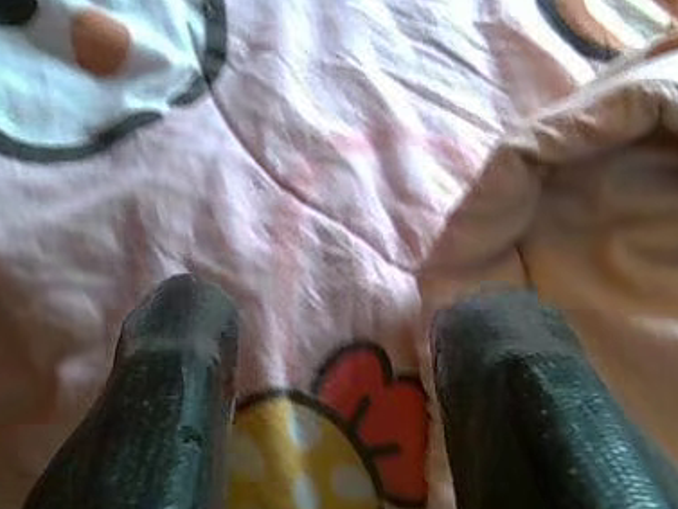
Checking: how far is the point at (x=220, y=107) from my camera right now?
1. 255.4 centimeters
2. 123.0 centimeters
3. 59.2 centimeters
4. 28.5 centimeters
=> 4
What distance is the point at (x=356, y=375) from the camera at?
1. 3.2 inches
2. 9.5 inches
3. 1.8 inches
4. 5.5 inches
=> 2
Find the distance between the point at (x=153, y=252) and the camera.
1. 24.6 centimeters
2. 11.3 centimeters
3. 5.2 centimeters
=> 1
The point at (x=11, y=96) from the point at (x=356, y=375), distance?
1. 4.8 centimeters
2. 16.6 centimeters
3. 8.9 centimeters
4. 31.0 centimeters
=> 2
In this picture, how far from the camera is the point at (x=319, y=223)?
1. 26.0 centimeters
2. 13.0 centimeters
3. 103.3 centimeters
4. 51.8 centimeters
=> 1
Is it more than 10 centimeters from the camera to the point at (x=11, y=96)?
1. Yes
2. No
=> 1
